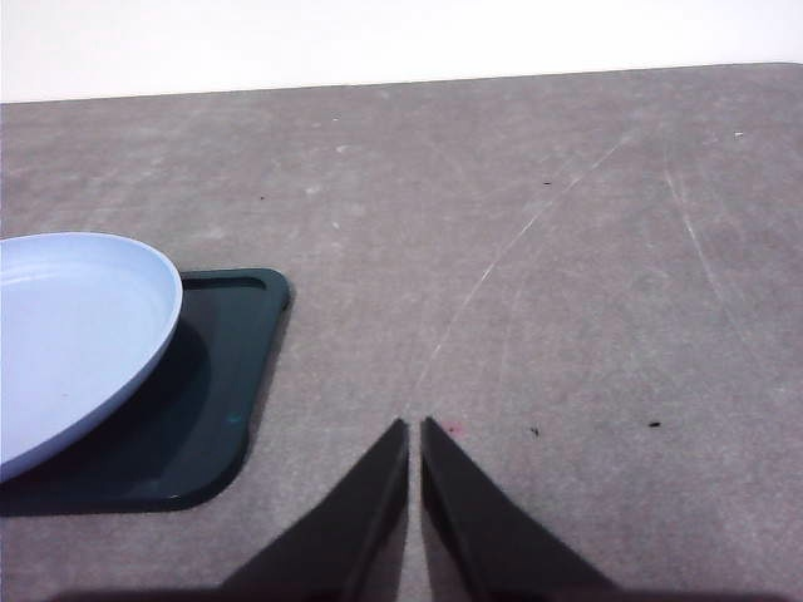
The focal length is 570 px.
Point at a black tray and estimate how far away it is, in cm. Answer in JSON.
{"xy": [168, 450], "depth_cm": 24.7}
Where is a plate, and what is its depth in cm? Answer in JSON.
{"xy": [90, 300], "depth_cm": 32.9}
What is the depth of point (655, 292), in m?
0.328
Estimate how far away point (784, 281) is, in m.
0.332
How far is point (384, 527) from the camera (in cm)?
8.0
